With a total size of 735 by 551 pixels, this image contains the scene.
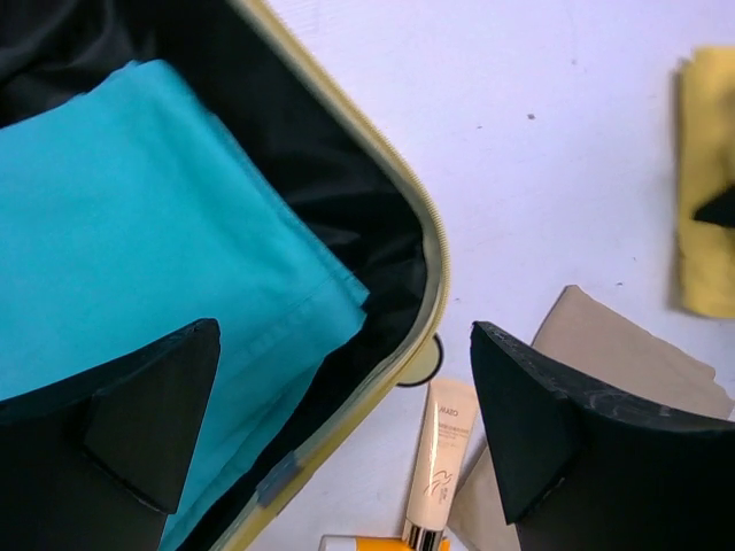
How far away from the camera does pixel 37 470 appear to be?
0.223 feet

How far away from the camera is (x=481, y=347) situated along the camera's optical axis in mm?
135

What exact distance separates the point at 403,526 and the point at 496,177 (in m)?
0.33

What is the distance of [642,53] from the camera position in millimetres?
453

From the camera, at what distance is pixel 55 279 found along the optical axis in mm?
282

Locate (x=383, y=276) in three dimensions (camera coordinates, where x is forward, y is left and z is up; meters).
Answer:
(0.322, -0.017, 0.003)

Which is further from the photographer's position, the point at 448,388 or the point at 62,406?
the point at 448,388

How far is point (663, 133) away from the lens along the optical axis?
461 mm

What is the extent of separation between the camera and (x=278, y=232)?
0.28 metres

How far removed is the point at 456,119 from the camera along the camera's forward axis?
0.41 meters

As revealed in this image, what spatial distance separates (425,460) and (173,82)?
13.66 inches

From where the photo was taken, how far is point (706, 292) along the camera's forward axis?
0.45 metres

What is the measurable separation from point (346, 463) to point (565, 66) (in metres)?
0.42

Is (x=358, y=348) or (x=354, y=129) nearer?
(x=354, y=129)

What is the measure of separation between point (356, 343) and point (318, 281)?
0.200 ft

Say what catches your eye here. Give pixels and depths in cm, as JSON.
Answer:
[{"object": "teal cloth", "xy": [138, 253], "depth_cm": 28.6}]

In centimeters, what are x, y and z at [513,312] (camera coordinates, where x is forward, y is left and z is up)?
(42.3, -14.6, -3.1)

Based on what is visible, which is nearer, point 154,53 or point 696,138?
point 154,53
